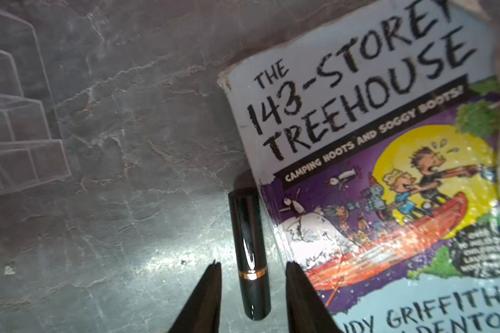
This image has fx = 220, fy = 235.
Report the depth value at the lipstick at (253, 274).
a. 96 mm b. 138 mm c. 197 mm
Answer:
b. 138 mm
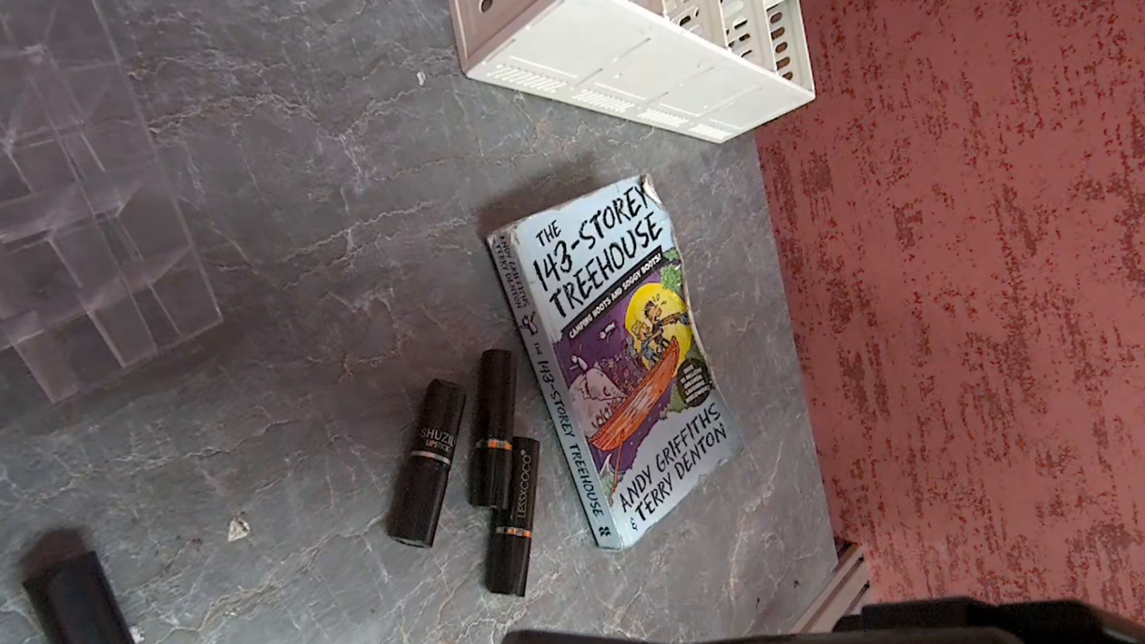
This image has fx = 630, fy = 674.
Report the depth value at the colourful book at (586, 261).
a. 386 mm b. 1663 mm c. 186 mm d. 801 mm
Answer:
a. 386 mm
